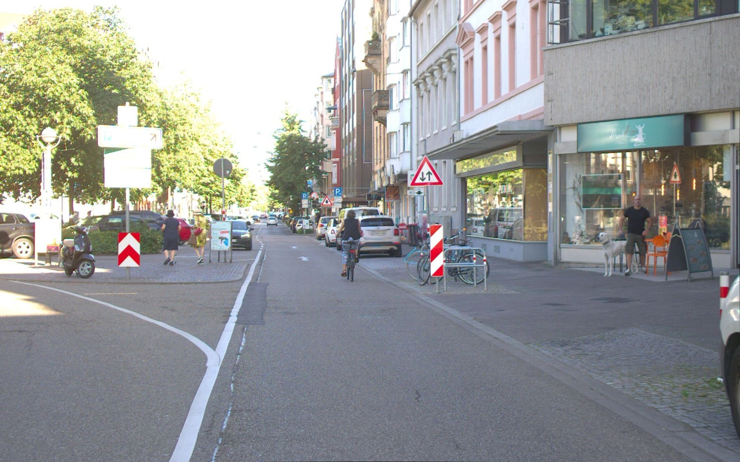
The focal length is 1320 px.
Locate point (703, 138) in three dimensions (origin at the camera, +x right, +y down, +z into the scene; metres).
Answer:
(7.50, -1.95, 29.48)

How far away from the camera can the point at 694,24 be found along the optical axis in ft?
96.6

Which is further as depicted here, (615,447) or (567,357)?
(567,357)

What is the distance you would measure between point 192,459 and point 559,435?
254 centimetres

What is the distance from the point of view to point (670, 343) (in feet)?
49.7

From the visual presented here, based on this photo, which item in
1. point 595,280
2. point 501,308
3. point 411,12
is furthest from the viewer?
point 411,12

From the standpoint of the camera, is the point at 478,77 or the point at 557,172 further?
the point at 478,77

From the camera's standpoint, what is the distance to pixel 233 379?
38.6ft

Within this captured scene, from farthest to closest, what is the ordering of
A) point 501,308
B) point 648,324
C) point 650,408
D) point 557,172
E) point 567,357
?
1. point 557,172
2. point 501,308
3. point 648,324
4. point 567,357
5. point 650,408

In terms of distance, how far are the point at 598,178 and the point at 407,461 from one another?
2543 centimetres

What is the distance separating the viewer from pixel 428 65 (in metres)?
67.4

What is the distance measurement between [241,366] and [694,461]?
574 cm

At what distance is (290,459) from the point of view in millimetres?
8073

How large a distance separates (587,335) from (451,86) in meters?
44.7

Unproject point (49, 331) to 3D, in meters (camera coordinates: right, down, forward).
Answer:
(-4.00, 1.32, 16.60)

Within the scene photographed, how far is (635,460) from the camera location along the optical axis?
26.5 feet

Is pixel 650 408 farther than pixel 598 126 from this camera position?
No

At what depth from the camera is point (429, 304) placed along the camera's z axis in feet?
71.5

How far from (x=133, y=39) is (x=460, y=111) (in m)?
16.9

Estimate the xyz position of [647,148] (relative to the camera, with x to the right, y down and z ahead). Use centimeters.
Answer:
(670, -186, 3159)

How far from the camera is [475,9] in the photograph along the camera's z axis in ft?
167

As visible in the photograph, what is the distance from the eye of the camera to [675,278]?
2631cm

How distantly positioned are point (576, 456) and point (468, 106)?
153ft
